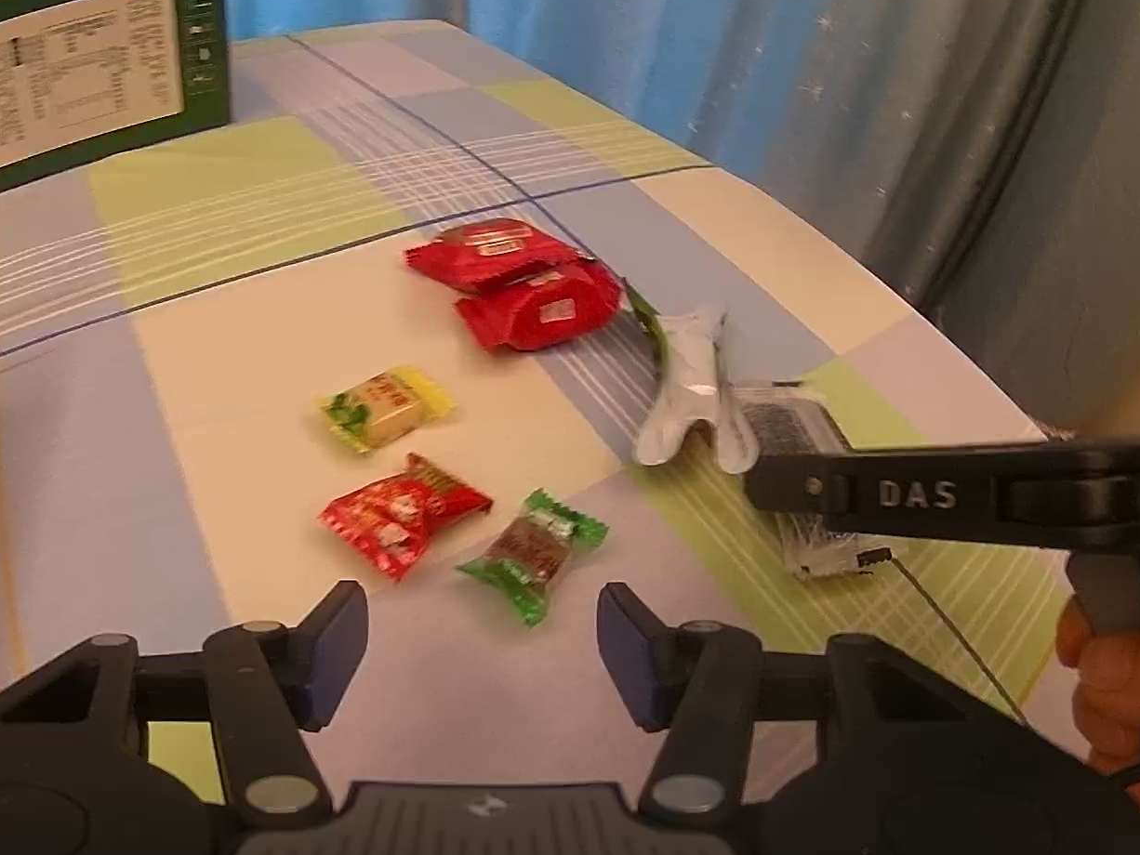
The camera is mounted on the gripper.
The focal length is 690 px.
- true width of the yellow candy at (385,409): 1 in
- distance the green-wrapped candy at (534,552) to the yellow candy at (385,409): 3 in
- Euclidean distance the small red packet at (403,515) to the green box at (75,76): 14 in
